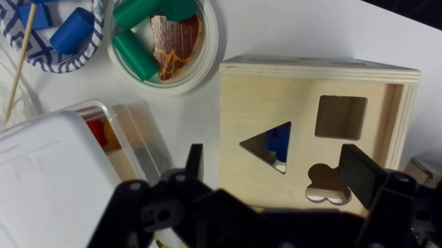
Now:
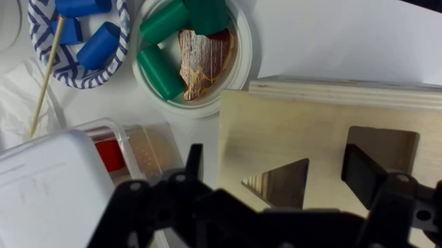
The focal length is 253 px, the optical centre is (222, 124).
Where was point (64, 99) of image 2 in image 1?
[38, 84]
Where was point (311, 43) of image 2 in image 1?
[267, 27]
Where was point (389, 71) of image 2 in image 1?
[329, 49]
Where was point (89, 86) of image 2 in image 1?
[67, 71]
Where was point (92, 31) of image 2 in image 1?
[63, 16]
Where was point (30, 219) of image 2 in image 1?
[26, 195]
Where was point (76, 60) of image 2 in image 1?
[48, 45]
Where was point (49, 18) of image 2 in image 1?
[15, 3]
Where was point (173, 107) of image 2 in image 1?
[149, 87]
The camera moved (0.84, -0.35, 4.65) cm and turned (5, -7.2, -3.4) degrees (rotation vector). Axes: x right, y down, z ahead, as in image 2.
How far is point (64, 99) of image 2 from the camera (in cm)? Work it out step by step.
Match in image 1: (38, 84)
Lens distortion: small
With the camera's turn undone = (38, 84) rotated by (-5, 7.2, 3.4) degrees = (86, 100)
Parallax in x = 86 - 64 = 22 px
Pixels from centre = 86 - 222 = -136 px
Depth = (focal length * move right - pixels from centre * move ahead) / parallax = (253 * 0.84 - (-136) * 4.65) / 22 = (212.52 - (-632.4)) / 22 = 844.92 / 22 = 38.4 cm
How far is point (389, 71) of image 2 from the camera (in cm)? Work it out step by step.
Match in image 1: (329, 49)
Lens distortion: small
With the camera's turn undone = (329, 49) rotated by (-5, 7.2, 3.4) degrees = (370, 76)
Parallax in x = 370 - 389 = -19 px
Pixels from centre = 370 - 222 = 148 px
Depth = (focal length * move right - pixels from centre * move ahead) / parallax = (253 * 0.84 - 148 * 4.65) / (-19) = (212.52 - 688.2) / (-19) = -475.68 / (-19) = 25.0 cm
